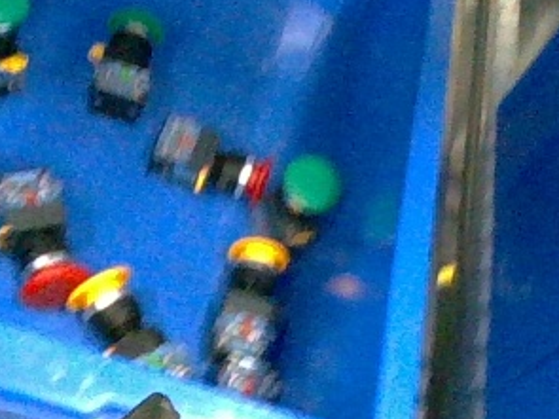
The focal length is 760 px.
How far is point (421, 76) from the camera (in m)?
0.426
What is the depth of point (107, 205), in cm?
45.4
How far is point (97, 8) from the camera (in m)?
0.541
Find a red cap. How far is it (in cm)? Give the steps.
Pixel: (46, 291)
Endpoints: (32, 307), (72, 262)
Span in pixels = √((72 − 32)² + (307 − 262)²) = 60 px
Real span ≈ 3.2 cm
Depth = focal length × real span ÷ span in pixels = 760 × 3.2 ÷ 60 = 40.5 cm
